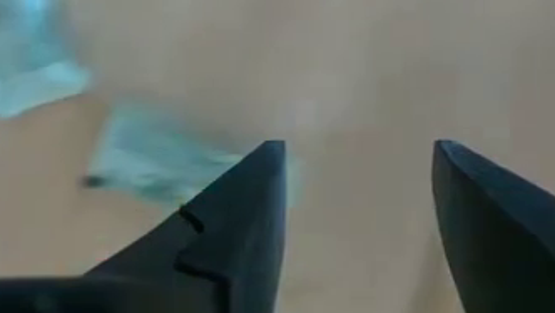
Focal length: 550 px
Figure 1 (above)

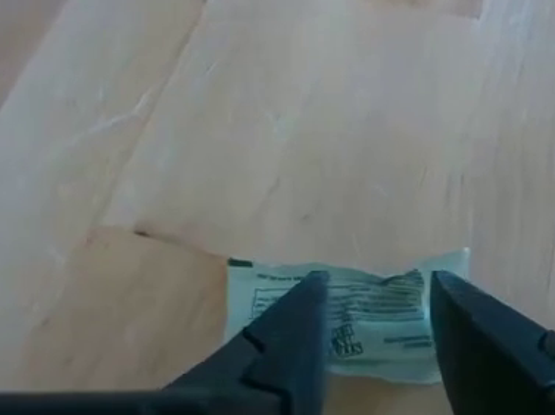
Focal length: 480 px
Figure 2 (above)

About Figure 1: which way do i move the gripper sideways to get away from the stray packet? Right
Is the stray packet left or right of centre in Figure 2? Right
